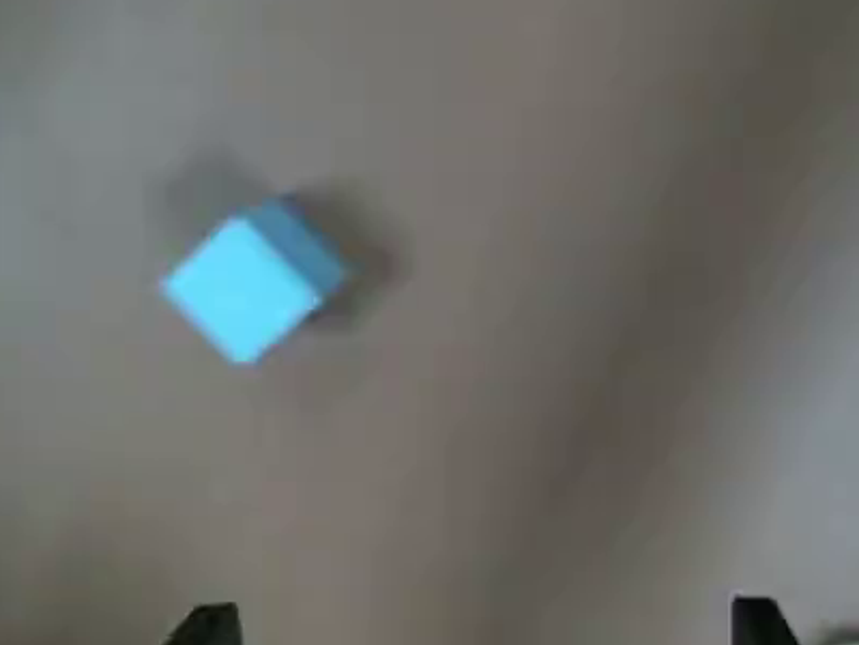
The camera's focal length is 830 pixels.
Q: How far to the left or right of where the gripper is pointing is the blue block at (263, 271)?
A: Left by 14 cm
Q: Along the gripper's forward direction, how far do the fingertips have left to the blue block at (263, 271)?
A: 28 cm
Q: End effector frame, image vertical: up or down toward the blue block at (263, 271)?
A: Up
